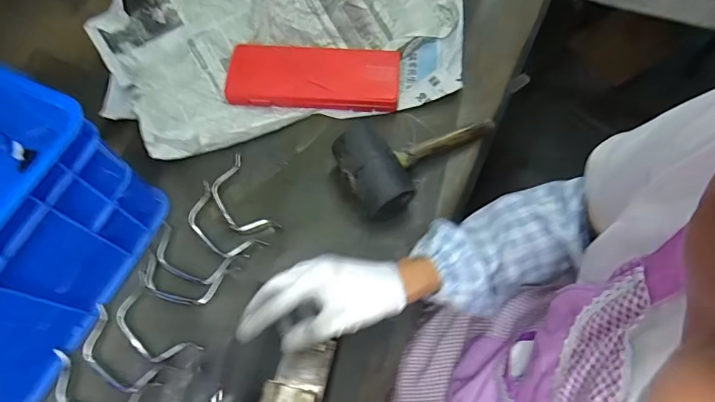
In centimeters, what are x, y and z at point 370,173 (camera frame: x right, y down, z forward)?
(1.6, -3.3, 53.3)

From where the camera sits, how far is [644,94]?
1606 mm

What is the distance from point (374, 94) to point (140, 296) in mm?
403

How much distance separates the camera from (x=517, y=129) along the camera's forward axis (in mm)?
1658

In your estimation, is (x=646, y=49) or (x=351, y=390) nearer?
(x=351, y=390)

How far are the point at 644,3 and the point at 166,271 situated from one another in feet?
3.988

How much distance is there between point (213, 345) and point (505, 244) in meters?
0.361

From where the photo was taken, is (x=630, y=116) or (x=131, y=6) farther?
(x=630, y=116)

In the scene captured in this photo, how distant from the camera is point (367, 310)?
382 millimetres

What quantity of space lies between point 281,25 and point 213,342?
0.470m

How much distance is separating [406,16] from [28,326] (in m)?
0.672

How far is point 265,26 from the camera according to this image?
67.9 centimetres

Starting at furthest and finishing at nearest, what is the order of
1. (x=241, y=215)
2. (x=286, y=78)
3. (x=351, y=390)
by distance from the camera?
1. (x=286, y=78)
2. (x=241, y=215)
3. (x=351, y=390)

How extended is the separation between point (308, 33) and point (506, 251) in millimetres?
460

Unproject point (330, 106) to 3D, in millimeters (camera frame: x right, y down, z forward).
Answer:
(-39, -139, 639)

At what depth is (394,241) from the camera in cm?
57.8

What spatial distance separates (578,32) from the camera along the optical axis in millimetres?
1414

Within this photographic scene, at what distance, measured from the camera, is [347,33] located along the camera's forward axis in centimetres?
69.1

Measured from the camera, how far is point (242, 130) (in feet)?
2.020

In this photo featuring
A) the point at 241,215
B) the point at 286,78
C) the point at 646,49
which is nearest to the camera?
the point at 241,215

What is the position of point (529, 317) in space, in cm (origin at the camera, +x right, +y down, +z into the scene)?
(20.6, 13.9, 51.0)

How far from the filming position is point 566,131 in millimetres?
1694

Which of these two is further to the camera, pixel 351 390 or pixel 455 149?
pixel 455 149
